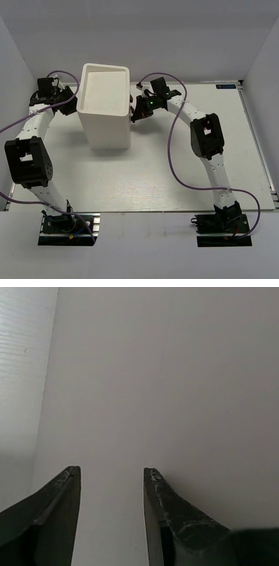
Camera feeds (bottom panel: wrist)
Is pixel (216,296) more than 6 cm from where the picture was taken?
yep
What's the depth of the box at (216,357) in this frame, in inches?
5.2 in
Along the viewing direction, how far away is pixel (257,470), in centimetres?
11.5 cm
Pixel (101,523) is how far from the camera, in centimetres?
18.9 cm
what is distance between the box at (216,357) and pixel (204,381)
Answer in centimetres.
1.0 cm
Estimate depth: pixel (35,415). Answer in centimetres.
28.0 cm
